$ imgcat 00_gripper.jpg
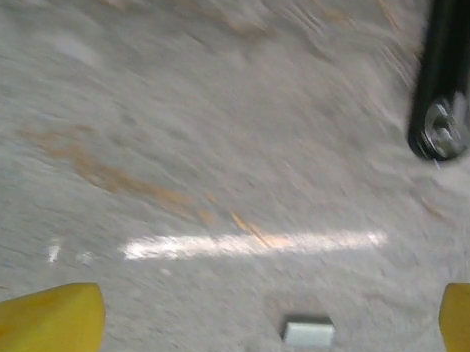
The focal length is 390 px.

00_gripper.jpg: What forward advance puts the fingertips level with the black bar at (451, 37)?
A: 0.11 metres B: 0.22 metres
A
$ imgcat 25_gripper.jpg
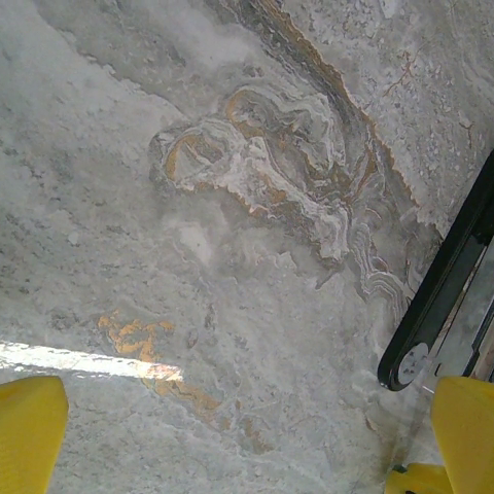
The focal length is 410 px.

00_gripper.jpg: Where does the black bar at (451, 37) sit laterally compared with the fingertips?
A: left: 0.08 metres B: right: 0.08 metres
B
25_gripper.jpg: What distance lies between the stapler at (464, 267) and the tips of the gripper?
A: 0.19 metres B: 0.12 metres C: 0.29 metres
A
